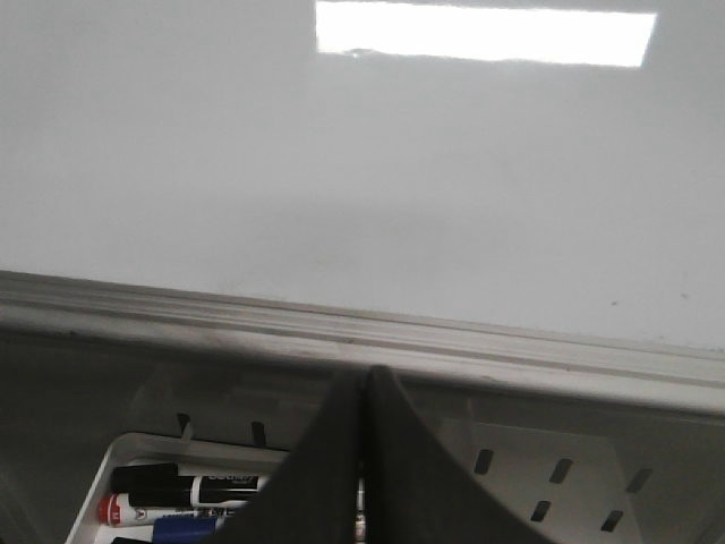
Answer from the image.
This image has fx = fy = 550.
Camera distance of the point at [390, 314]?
18.8 cm

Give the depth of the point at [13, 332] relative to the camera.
19.5 cm

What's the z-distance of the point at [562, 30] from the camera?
20.7 cm

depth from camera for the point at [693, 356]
18.3 cm

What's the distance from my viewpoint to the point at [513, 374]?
18.0 cm

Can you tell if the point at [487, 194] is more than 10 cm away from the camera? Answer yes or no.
Yes

